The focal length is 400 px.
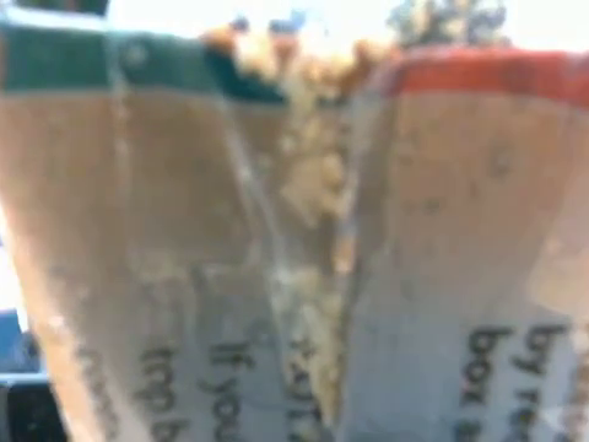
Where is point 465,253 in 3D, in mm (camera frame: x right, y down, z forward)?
(23, 4, 52)

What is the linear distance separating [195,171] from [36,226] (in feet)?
0.076

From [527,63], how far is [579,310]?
0.035m

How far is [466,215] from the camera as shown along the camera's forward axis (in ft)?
0.165

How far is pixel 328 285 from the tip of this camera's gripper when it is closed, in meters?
0.056

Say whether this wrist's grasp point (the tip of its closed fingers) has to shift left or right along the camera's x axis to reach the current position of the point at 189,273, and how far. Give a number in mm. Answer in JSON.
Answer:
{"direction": "left", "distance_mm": 26}

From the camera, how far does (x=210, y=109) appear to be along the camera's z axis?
0.156 ft

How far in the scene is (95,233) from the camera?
0.174ft

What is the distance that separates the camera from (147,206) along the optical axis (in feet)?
0.169

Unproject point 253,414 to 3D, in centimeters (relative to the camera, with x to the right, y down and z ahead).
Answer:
(-0.7, 3.1, 6.3)

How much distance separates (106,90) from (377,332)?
0.155ft

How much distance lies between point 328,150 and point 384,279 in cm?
1.9

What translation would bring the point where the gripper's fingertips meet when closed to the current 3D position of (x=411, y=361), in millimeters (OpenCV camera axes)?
(5, 1, -51)

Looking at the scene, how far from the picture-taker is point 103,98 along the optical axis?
47 millimetres

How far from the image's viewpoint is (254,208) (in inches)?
2.02

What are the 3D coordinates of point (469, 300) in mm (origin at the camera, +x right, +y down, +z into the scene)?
(24, 11, 55)

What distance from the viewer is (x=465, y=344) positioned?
2.24 inches

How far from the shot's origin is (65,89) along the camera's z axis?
0.153 ft

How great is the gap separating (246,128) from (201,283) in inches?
0.87

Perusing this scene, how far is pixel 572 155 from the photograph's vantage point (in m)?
0.047

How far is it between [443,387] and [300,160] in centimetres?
4.1
